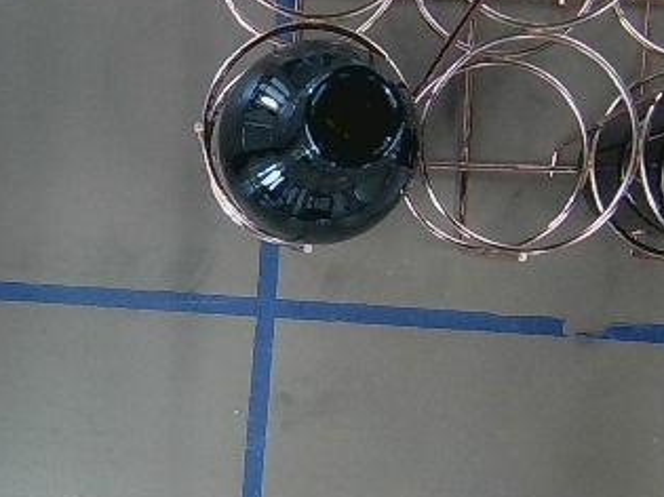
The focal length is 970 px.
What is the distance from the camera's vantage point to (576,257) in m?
0.520

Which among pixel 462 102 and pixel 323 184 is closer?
pixel 323 184

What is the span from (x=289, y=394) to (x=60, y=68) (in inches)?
8.11

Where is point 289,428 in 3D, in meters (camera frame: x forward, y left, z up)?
(0.508, 0.022, -0.095)

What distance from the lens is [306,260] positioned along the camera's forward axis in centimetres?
50.8

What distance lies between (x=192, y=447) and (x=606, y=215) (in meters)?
0.238

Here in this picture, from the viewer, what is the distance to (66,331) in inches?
19.60

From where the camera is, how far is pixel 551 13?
51.8cm

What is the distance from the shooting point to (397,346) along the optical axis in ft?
1.681

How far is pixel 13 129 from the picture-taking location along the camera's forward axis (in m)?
0.495

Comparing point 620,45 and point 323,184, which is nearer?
point 323,184

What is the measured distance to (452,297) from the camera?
0.515 metres

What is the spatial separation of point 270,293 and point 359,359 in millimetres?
58

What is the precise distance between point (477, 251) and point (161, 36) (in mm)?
195

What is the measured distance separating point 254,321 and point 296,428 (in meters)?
0.061

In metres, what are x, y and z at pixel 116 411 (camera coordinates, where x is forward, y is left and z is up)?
(0.500, 0.113, -0.086)

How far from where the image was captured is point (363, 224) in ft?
1.149

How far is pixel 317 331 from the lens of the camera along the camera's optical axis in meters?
0.509

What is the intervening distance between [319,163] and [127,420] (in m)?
0.286

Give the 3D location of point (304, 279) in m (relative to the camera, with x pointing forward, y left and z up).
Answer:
(0.508, 0.014, -0.016)

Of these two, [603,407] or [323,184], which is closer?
[323,184]
